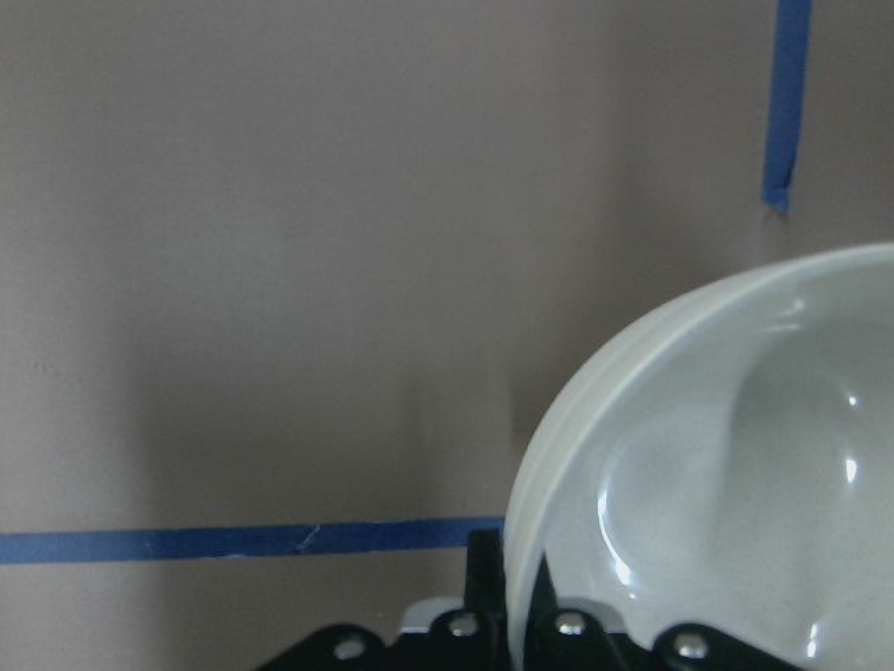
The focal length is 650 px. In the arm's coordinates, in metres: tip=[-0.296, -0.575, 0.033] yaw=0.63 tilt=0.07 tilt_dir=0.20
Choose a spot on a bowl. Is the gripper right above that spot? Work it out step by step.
Bowl: at (727, 475)
Where the gripper would land: (482, 504)
Gap right in the picture ≈ 0.076 m
Gap up in the picture ≈ 0.007 m
Picture right, in the arm's axes = (cos(yaw), sin(yaw)) = (cos(0.63), sin(0.63)) = (0.808, 0.589)
Picture up, in the arm's axes = (-sin(yaw), cos(yaw)) = (-0.589, 0.808)
Move = gap right × picture right + gap up × picture up = 0.076 × (0.808, 0.589) + 0.007 × (-0.589, 0.808) = (0.057, 0.050) m
New position = tip + move = (-0.296, -0.575) + (0.057, 0.050) = (-0.239, -0.525) m
Distance to move = √(0.057² + 0.050²) = 0.076 m
Lined up (within 0.02 m)? 0.076 ≥ 0.02, so no
